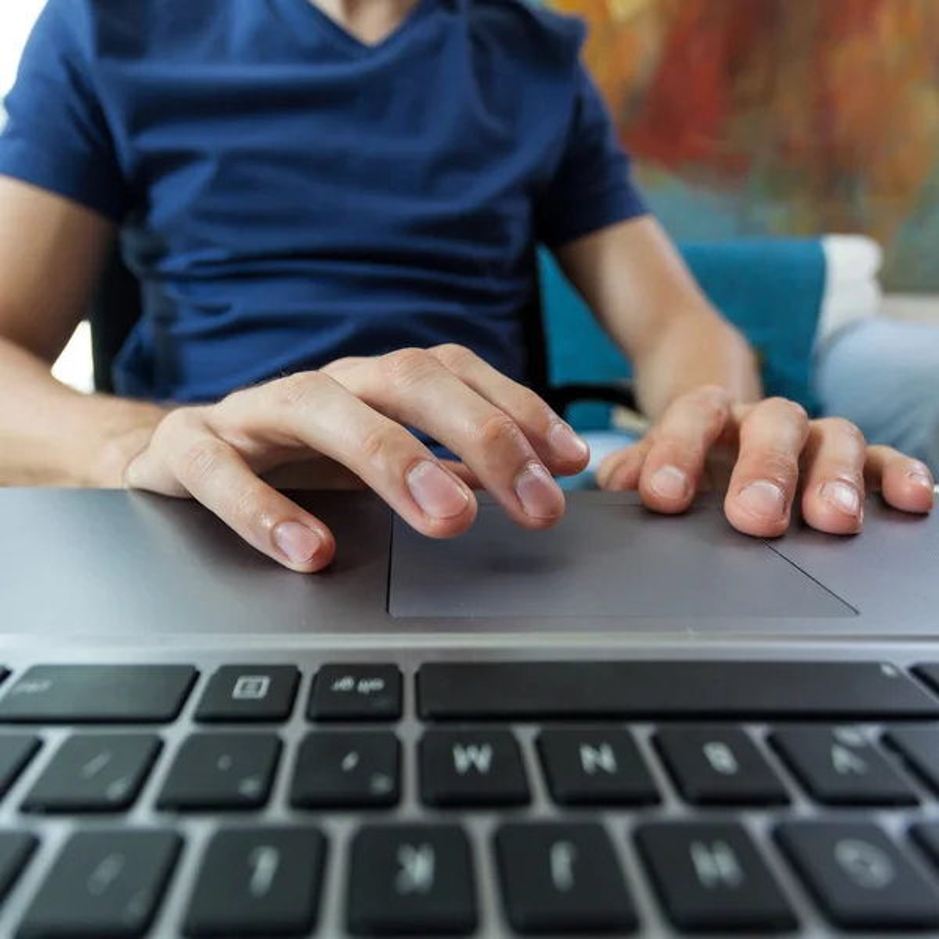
<question>What's the z-distance of the black keyboard key near 104,886 from the camera? Give it in cm. Roughly is fine.</question>
<answer>12cm.</answer>
